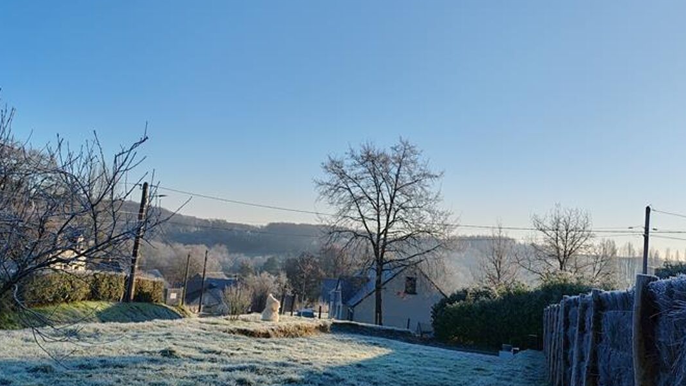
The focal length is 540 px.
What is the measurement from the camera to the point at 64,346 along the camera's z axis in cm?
911

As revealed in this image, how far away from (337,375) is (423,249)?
20565mm

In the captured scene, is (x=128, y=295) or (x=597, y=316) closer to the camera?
(x=597, y=316)

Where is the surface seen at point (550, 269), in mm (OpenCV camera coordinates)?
(11851, 4356, 30536)

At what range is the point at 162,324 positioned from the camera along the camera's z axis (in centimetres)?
1324

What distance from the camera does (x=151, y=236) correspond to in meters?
4.74

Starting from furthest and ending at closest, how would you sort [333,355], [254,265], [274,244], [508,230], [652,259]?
[254,265] > [274,244] > [508,230] > [652,259] > [333,355]

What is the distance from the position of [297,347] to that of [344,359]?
1621 millimetres

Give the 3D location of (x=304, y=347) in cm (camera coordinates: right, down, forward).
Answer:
(-81, 335, 1182)

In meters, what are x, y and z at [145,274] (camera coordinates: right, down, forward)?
(-8.71, 3.60, 24.32)

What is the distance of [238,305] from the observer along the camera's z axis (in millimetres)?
19089

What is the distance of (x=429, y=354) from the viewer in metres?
13.5

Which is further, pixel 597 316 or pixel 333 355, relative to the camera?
pixel 333 355

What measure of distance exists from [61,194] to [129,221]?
53cm

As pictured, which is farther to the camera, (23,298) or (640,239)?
(640,239)

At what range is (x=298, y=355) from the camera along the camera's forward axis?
10.3m

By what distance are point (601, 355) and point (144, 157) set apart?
357 centimetres

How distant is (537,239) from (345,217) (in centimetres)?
1204

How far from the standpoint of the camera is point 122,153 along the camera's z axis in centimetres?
399

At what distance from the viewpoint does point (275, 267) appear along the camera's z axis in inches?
2187

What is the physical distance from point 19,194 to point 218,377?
3792 mm

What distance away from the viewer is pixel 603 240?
3051 cm

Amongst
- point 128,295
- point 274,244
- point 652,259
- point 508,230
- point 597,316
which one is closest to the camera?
point 597,316
